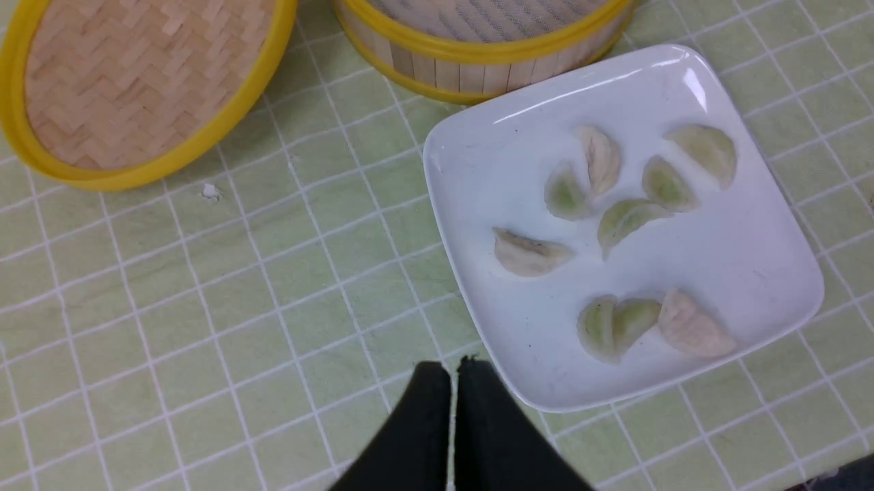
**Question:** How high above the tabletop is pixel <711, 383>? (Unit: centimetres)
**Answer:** Its height is 0.0 centimeters.

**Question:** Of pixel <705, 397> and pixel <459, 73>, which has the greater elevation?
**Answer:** It's pixel <459, 73>.

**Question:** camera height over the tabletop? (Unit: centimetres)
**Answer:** It's 43.9 centimeters up.

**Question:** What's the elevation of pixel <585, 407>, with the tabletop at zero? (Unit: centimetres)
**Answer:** It's 2.0 centimeters up.

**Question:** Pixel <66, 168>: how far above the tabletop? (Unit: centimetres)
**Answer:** It's 3.3 centimeters up.

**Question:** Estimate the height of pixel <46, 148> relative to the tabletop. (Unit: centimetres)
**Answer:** Its height is 2.0 centimeters.

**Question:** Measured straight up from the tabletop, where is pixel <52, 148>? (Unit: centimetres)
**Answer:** It's 2.1 centimeters up.

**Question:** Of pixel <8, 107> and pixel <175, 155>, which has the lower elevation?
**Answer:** It's pixel <8, 107>.

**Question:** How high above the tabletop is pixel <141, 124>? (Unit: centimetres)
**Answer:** Its height is 2.9 centimeters.

